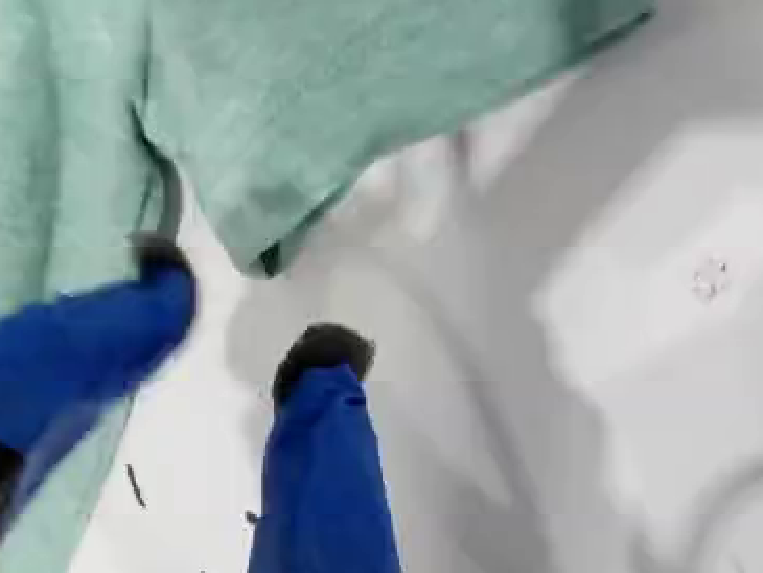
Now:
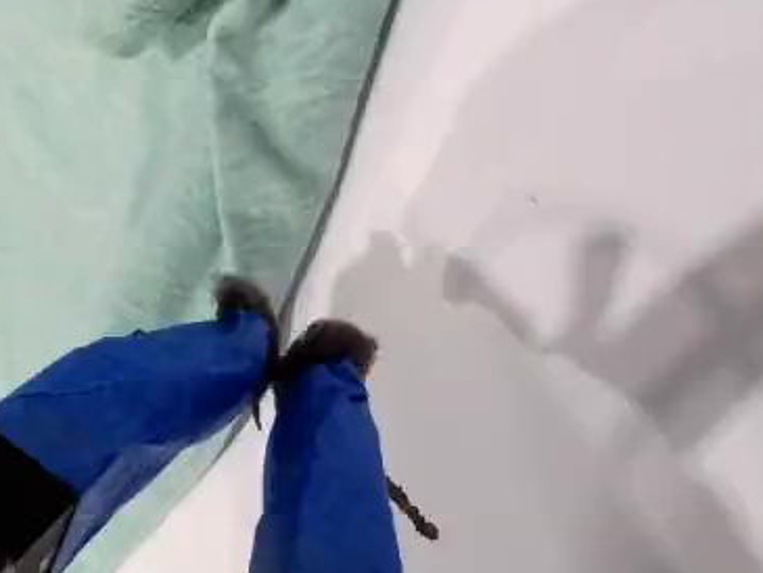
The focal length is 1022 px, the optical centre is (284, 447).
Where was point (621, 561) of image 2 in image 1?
[456, 499]
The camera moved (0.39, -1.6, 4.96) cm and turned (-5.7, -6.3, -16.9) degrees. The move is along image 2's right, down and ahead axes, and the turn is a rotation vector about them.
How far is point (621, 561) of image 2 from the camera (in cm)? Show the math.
Match in image 1: (456, 499)
Lens distortion: small
Without the rotation = (456, 499) rotated by (5.7, 6.3, 16.9) degrees = (564, 464)
Shift in y = 464 − 561 = -97 px
Pixels from centre = 464 − 447 = 17 px
Depth = (focal length × move down − pixels from centre × move ahead) / shift = (1022 × (-1.6) − 17 × 4.96) / (-97) = (-1635.2 − 84.32) / (-97) = -1719.52 / (-97) = 17.7 cm
